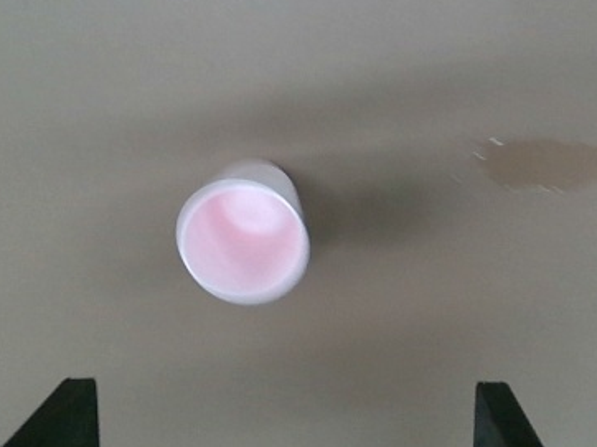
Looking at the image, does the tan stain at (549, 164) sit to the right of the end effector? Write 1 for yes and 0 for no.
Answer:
1
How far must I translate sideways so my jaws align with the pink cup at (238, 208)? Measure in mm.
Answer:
Left: 55 mm.
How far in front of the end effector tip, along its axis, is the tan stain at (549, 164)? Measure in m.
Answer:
Roughly 0.292 m.
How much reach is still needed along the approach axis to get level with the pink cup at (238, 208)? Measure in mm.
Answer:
Roughly 290 mm.
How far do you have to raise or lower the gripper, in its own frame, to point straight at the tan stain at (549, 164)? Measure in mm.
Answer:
Up: 30 mm.
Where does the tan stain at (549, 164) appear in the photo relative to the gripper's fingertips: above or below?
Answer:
Above.
